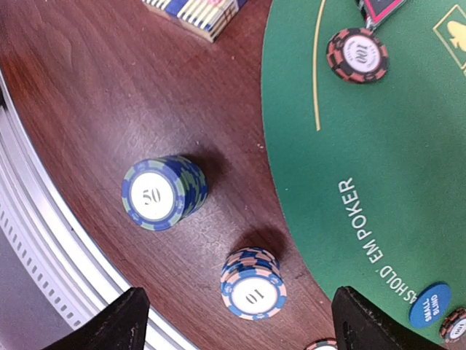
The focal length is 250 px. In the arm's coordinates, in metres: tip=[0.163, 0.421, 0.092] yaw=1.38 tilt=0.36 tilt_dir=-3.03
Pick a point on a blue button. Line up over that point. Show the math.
Blue button: pixel (429, 308)
Where the gripper would land: (251, 253)
Offset right in the image ≈ 0.166 m
Offset up in the image ≈ -0.077 m
Image right, in the arm's axes = (cos(yaw), sin(yaw)) = (cos(1.38), sin(1.38)) = (0.190, 0.982)
Image up, in the arm's axes = (-sin(yaw), cos(yaw)) = (-0.982, 0.190)
Move = offset right × image right + offset up × image up = 0.166 × (0.190, 0.982) + (-0.077) × (-0.982, 0.190) = (0.107, 0.148) m
New position = tip + move = (0.163, 0.421) + (0.107, 0.148) = (0.270, 0.569) m
Length of the move = √(0.107² + 0.148²) = 0.183 m
Lined up before the move (within 0.02 m)? 0.183 ≥ 0.02, so no
